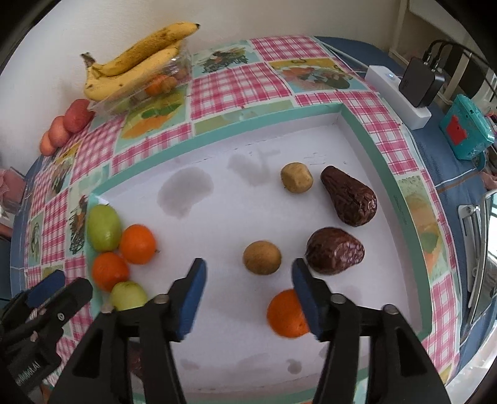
### If the arm must stay on the far side of the brown round fruit @ (262, 257) from the longer dark wrinkled fruit @ (349, 196), which side of the brown round fruit @ (262, 257) should it be on, left or right?
(A) left
(B) right
A

### To guide a person at the camera from the longer dark wrinkled fruit @ (349, 196) to the large green fruit @ (103, 227), do I say go right or left?
(A) right
(B) left
B

### From this camera angle, which side of the brown round fruit @ (262, 257) should you avoid searching to find the large green fruit @ (103, 227): right or left?
(A) right
(B) left
A

